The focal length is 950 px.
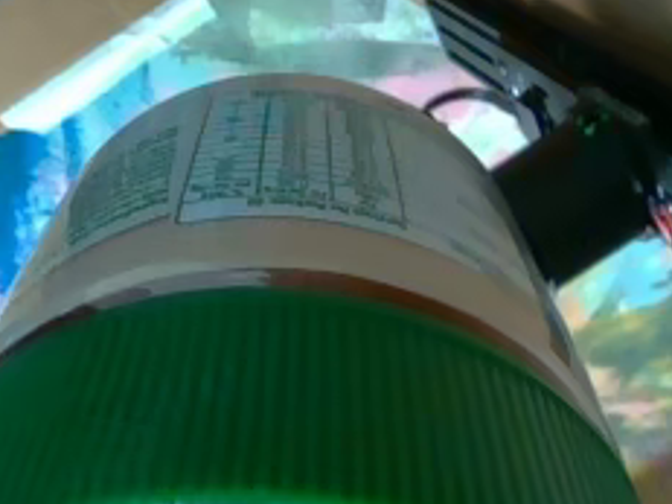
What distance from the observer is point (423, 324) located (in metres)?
0.072

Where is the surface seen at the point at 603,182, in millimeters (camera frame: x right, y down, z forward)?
(111, -29, 413)

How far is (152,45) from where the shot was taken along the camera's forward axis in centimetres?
92.8

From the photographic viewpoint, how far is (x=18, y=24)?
0.859 m

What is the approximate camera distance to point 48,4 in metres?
0.860

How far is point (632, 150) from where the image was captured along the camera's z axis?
41.0cm

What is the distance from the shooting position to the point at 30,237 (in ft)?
3.242

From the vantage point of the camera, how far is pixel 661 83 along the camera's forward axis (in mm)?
423

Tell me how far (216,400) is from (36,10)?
0.873 meters

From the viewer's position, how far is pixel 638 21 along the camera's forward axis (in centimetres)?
41.1

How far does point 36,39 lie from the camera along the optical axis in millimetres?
872

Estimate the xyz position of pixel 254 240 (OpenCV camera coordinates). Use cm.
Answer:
(-0.7, -0.1, 7.9)

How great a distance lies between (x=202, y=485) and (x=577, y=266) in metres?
0.387

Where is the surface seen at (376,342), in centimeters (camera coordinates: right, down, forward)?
(0.3, 0.7, 6.8)

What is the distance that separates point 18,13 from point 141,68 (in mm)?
135

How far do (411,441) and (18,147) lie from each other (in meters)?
0.940

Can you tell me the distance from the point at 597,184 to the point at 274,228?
0.353m

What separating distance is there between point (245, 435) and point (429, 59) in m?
1.025
